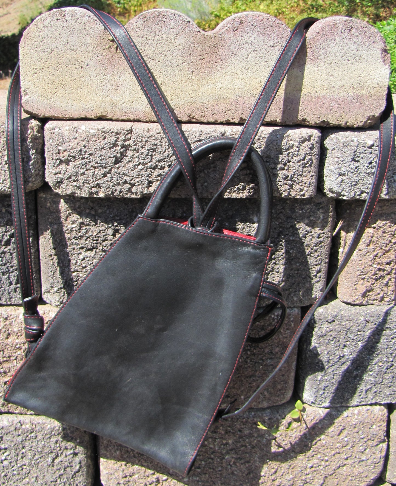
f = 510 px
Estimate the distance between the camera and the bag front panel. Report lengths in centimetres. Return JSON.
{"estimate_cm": 56.2}
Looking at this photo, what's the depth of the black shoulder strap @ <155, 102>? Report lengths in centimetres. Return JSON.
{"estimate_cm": 53.2}
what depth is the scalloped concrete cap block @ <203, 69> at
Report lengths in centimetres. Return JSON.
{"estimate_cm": 55.0}
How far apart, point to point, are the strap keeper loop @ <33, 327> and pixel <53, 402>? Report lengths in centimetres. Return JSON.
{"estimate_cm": 8.6}
